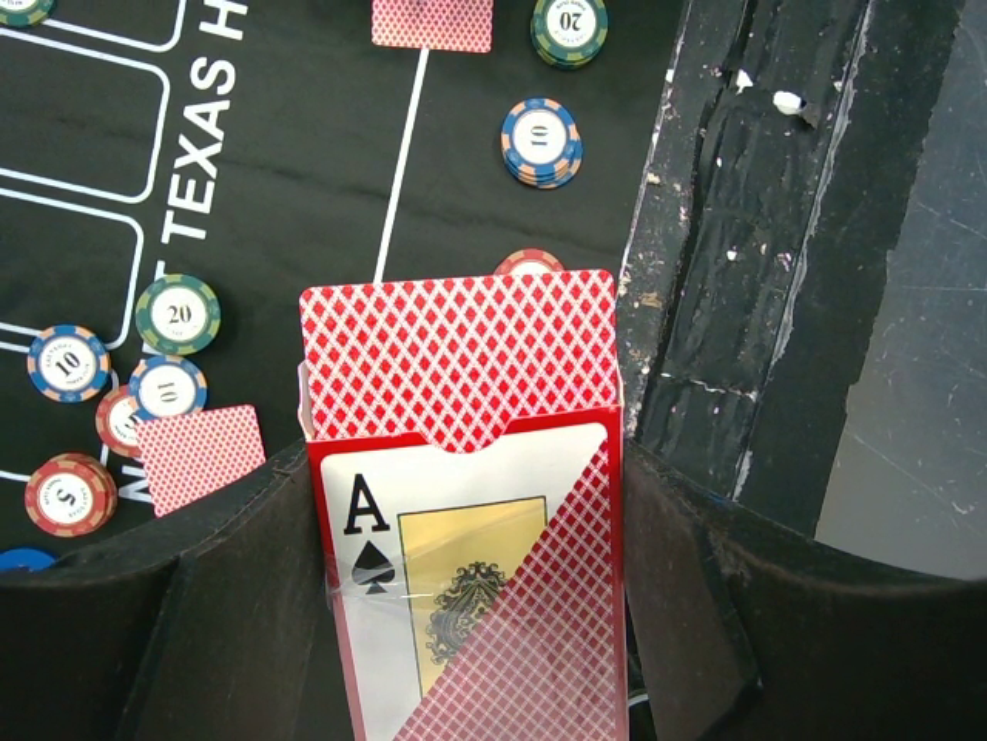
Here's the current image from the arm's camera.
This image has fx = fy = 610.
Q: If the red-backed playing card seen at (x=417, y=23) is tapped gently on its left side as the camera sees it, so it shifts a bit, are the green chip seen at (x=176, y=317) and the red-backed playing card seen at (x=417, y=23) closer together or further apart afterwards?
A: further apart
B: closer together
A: A
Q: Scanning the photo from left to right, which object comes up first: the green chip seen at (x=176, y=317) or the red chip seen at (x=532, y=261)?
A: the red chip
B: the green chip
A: B
